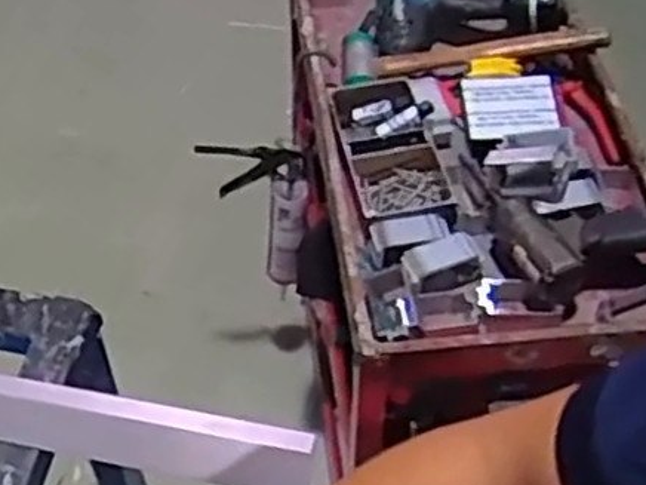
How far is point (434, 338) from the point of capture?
0.938m

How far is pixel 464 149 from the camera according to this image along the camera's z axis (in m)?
1.132

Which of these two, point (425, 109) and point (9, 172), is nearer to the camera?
point (425, 109)

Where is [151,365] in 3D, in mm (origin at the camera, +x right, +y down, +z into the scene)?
(-303, 218, 1692)

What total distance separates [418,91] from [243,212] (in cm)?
70.1

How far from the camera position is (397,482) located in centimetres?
48.6

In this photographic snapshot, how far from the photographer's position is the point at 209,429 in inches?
29.71

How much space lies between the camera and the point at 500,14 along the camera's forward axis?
1195 millimetres

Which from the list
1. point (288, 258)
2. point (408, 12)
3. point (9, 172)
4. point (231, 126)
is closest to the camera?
point (408, 12)

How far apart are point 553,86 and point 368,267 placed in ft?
1.111

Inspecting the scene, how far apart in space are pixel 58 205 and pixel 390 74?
1013mm

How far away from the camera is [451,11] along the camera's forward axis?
1210 millimetres

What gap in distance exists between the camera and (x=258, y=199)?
1778mm

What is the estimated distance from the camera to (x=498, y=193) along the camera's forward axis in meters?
1.060

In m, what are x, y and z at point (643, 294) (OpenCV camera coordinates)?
(0.326, 0.051, 1.022)

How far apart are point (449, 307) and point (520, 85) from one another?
303 mm

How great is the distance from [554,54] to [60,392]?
71.2 cm

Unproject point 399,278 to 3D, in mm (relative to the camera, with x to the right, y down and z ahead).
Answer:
(77, 36, 995)

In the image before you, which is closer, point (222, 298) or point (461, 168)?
point (461, 168)

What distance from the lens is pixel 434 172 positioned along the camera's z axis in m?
1.101

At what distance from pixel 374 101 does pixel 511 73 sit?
16.8cm

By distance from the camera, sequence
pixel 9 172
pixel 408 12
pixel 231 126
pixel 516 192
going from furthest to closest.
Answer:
pixel 9 172 → pixel 231 126 → pixel 408 12 → pixel 516 192
